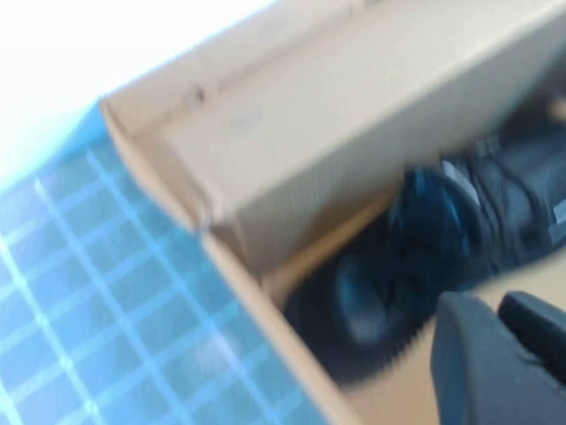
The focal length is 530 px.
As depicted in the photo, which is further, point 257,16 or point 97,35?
point 257,16

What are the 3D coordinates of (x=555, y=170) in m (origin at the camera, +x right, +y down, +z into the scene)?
(0.176, -0.034, 0.345)

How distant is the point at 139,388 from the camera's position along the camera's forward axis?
0.379 m

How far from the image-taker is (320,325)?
0.365 m

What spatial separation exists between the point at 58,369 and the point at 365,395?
218mm

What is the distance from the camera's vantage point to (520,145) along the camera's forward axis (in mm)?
362

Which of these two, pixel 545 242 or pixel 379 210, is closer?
pixel 545 242

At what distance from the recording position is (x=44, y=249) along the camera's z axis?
1.402ft

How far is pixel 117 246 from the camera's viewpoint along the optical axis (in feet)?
1.386

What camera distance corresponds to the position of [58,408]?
378 millimetres

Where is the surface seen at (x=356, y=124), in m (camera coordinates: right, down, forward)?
(0.045, -0.059, 0.315)

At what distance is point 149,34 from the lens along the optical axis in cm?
40.2

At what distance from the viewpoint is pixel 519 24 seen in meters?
0.325

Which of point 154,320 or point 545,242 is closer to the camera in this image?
point 545,242

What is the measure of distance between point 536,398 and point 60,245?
0.413m

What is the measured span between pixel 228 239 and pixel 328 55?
6.04 inches

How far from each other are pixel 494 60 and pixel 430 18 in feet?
0.186

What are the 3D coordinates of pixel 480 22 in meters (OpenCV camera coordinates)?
(0.125, -0.126, 0.338)

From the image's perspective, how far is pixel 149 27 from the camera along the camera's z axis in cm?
39.7

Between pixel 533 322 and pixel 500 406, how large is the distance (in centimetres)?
3.2

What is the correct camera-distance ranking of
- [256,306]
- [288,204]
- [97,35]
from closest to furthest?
[256,306], [288,204], [97,35]

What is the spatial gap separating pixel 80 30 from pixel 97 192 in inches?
5.16

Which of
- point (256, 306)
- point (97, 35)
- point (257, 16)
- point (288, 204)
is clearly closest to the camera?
point (256, 306)
